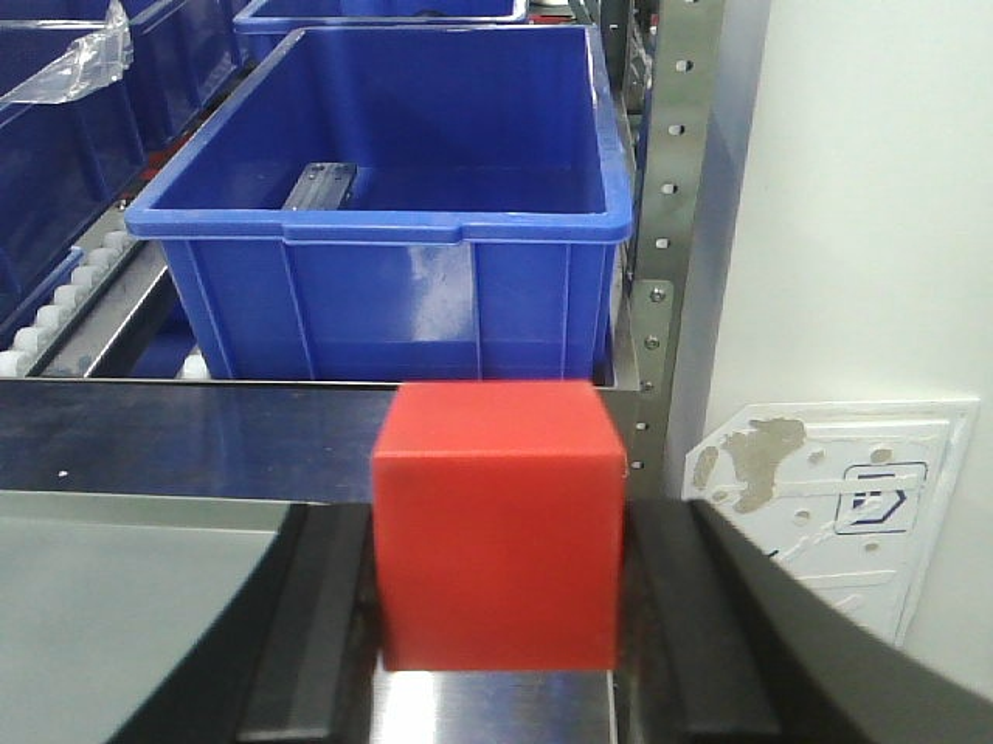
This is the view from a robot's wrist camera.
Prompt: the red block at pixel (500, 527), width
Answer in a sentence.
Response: The physical width of the red block at pixel (500, 527) comes out to 0.034m.

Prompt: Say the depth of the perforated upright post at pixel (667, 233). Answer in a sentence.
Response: The camera's distance to the perforated upright post at pixel (667, 233) comes out to 0.675m.

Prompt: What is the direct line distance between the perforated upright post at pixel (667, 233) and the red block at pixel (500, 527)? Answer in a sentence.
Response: As the crow flies, the perforated upright post at pixel (667, 233) to the red block at pixel (500, 527) is 0.601m.

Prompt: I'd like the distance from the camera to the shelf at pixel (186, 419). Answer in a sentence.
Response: Looking through the camera, the shelf at pixel (186, 419) is about 0.554m away.

